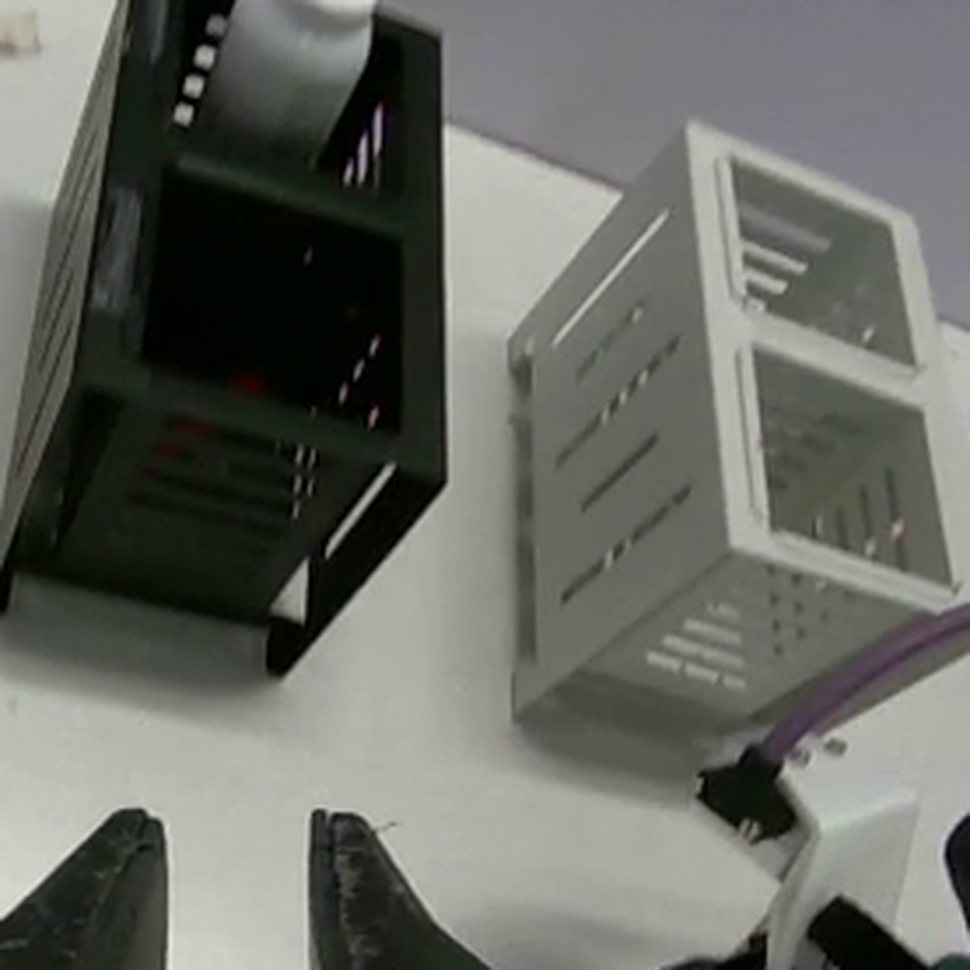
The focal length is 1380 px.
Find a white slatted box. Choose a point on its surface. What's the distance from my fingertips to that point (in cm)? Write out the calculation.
Where the fingertips would meet: pixel (235, 840), depth ≈ 14.9 cm
White slatted box: pixel (744, 499), depth ≈ 42.3 cm
Ahead = object depth - fingertip depth = 42.3 - 14.9 = 27.4 cm
Right of the fingertips ≈ 14.7 cm
Down from the fingertips ≈ -7.4 cm
Straight-line distance = √(ahead² + right² + down²) = √(27.4² + 14.7² + (-7.4)²) = 32.0 cm
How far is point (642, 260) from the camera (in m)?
0.506
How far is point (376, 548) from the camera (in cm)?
42.1
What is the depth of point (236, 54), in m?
0.421
